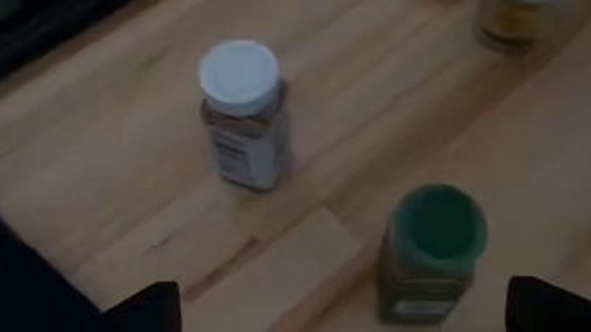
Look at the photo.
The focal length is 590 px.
With the spice jar at (x=241, y=110) as the reference, the green-lidded jar at (x=434, y=242) lies to the right in the picture.
In this shot, the vertical image direction of the green-lidded jar at (x=434, y=242) with respect to the spice jar at (x=241, y=110) is down.
